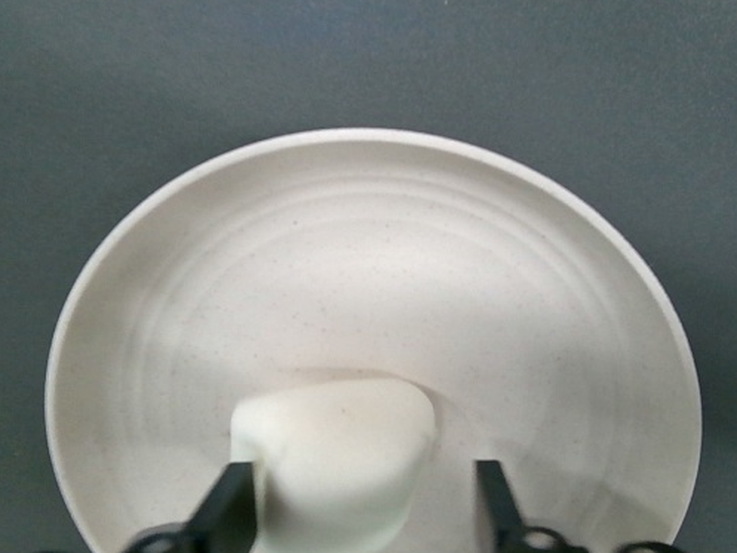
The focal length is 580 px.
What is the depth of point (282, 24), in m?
0.17
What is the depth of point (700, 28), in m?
0.16
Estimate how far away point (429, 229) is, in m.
0.18
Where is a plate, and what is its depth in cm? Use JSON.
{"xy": [310, 258], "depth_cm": 18.3}
